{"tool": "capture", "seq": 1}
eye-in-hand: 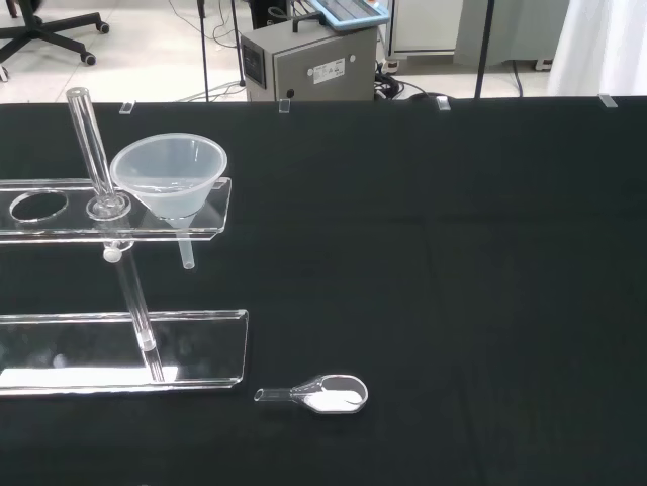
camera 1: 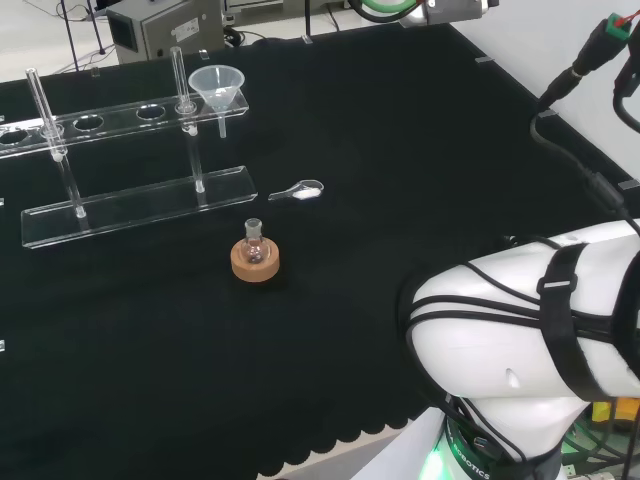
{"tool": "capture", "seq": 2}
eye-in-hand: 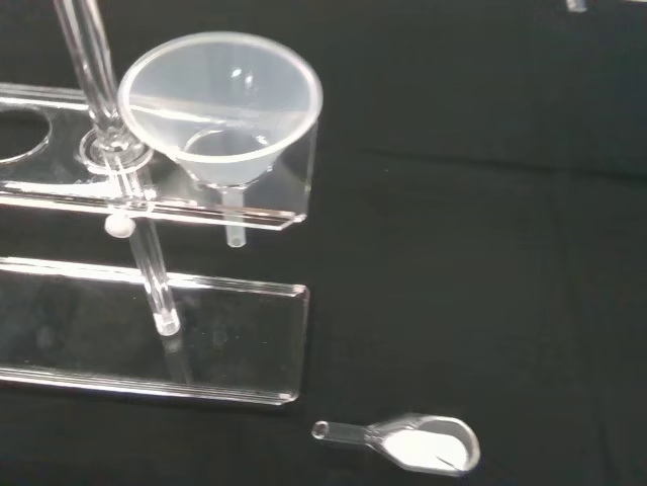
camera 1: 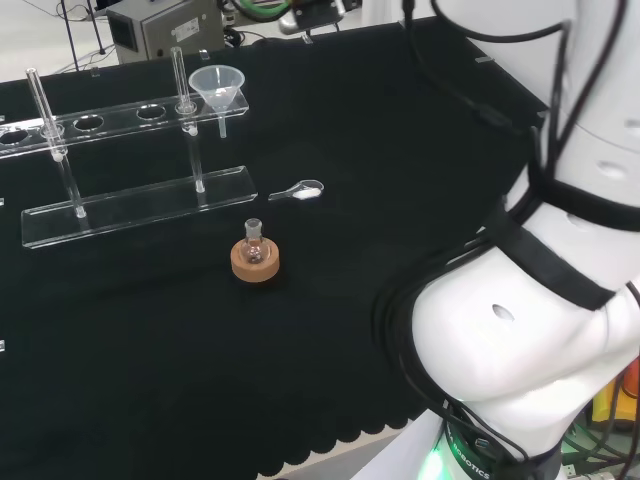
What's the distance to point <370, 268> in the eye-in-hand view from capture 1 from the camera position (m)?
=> 0.73 metres.
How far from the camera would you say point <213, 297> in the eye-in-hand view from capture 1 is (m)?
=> 0.70 metres.
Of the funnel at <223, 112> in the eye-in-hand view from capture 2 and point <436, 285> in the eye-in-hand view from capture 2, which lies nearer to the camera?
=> The funnel at <223, 112> in the eye-in-hand view from capture 2.
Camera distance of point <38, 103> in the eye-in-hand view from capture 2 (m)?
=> 0.33 metres.
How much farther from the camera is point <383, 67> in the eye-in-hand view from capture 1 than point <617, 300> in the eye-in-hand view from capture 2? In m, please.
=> 1.85 metres.
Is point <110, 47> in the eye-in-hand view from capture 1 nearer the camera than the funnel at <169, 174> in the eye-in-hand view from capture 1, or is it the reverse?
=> The funnel at <169, 174> in the eye-in-hand view from capture 1.
